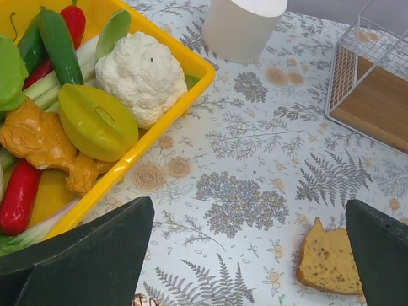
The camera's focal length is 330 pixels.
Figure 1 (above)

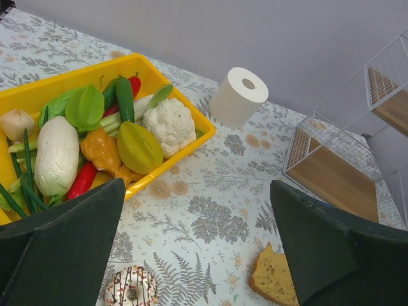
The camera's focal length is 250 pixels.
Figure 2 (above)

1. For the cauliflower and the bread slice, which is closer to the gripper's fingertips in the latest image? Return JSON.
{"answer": "cauliflower"}
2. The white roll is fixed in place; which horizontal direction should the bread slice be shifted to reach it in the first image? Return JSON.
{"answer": "left"}
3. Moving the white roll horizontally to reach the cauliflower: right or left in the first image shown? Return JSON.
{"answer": "left"}
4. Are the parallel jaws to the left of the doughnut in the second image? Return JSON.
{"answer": false}
